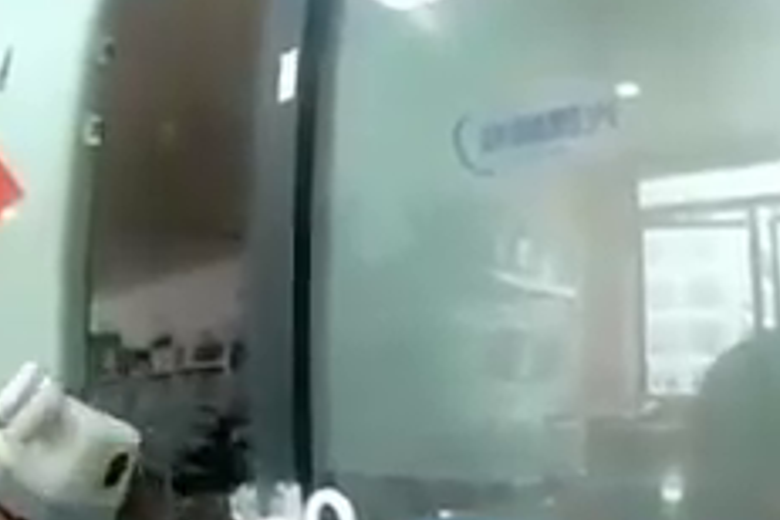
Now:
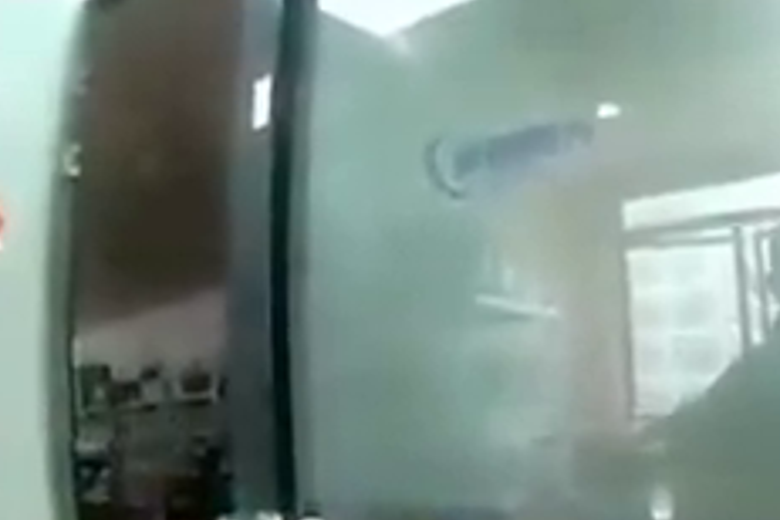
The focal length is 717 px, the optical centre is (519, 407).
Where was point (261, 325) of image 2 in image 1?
[282, 296]
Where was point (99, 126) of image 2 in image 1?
[120, 96]
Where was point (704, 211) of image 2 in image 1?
[720, 193]
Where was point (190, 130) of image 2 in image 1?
[212, 101]
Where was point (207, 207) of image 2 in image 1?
[227, 178]
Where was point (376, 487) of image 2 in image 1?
[390, 460]
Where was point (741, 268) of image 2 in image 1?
[755, 252]
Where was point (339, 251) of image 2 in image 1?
[360, 225]
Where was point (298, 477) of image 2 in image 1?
[315, 448]
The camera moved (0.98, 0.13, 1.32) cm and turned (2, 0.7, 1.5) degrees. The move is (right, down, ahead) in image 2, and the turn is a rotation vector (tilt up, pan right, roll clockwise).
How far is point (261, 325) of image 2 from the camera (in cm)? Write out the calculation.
Match in image 1: (282, 296)
Lens distortion: too large to triangulate
Depth: about 102.1 cm
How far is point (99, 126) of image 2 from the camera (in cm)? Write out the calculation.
Match in image 1: (120, 96)
Lens distortion: too large to triangulate
Depth: about 151.8 cm
